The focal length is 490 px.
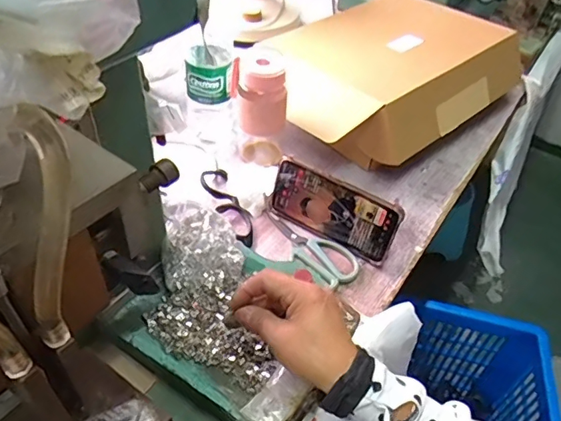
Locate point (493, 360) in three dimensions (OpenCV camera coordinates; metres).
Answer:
(0.455, 0.320, 1.005)

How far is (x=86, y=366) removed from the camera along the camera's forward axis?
0.286 metres

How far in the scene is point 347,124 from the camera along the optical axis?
67.4cm

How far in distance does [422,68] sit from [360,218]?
0.562 m

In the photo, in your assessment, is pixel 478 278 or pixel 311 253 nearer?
pixel 311 253

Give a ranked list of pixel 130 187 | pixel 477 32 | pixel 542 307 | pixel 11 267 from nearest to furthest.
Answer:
pixel 11 267
pixel 130 187
pixel 477 32
pixel 542 307

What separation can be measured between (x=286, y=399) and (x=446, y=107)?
665mm

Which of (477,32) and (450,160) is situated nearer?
(450,160)

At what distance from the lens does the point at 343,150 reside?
0.749m

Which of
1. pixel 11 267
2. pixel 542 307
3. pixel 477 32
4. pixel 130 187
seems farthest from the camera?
pixel 542 307

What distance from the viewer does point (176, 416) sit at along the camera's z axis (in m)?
0.415

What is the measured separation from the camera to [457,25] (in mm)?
916

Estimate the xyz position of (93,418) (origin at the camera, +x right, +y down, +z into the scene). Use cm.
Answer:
(-9.9, 11.0, 26.1)

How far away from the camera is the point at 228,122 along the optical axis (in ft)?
2.417

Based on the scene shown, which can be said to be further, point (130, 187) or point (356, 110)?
point (356, 110)

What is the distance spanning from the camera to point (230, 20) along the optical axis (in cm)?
93.1

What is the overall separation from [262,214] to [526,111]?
1.982 feet

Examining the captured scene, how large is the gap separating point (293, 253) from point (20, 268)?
445 millimetres

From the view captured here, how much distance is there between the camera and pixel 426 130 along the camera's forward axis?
950 mm

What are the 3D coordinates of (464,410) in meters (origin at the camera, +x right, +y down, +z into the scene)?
(0.146, 0.158, 0.371)

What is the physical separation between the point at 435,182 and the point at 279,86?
26.5 cm

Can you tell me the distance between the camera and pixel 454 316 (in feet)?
3.167

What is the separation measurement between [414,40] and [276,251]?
43.8 cm
